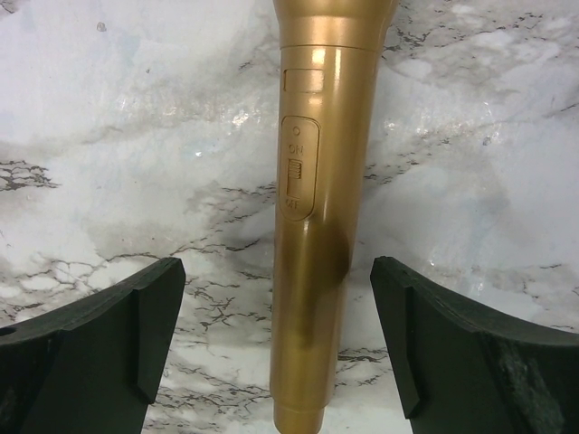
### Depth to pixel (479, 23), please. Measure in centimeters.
Approximately 13.7 centimeters.

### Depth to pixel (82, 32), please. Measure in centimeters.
Approximately 16.0 centimeters.

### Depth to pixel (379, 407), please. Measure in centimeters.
Approximately 18.8 centimeters.

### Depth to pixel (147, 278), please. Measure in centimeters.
Approximately 11.7 centimeters.

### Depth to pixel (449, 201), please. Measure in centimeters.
Approximately 15.5 centimeters.

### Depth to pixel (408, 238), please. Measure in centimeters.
Approximately 16.2 centimeters.

